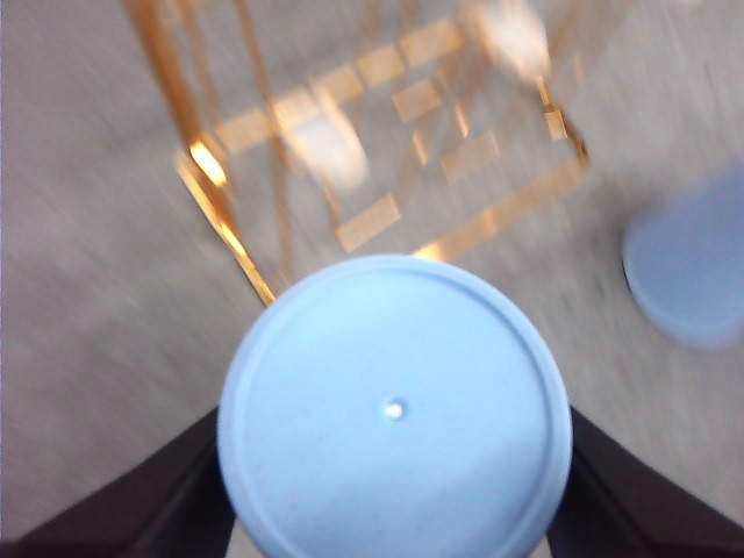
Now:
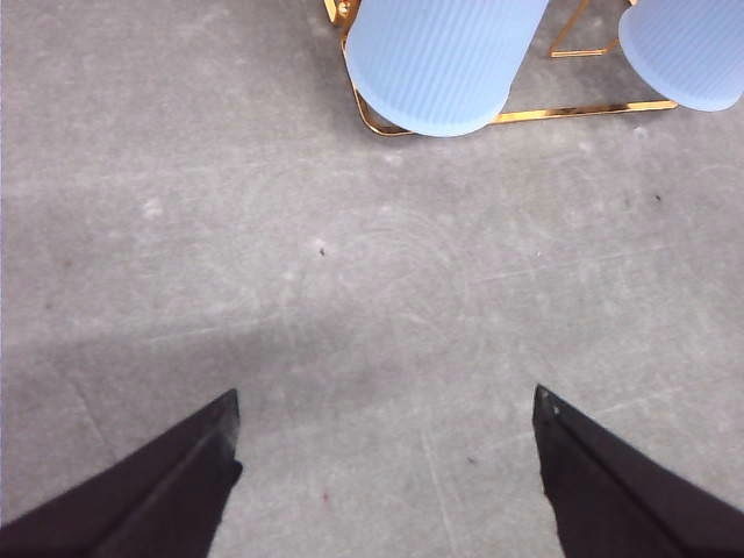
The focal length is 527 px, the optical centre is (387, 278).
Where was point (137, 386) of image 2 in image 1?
out of view
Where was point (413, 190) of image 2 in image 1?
hidden
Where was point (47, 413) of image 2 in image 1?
out of view
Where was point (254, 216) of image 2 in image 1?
hidden
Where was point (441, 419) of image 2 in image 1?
out of view
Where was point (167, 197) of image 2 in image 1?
hidden
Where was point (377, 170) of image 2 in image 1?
hidden
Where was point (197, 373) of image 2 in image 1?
out of view
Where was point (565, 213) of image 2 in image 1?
hidden
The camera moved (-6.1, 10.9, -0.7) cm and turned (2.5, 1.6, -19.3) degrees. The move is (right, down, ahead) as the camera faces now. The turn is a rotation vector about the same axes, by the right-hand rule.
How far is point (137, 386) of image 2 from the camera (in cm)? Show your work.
Match in image 1: out of view, so can't triangulate
Estimated depth: about 22.3 cm
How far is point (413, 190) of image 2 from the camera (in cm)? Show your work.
Match in image 1: hidden, so can't triangulate
Estimated depth: about 29.2 cm
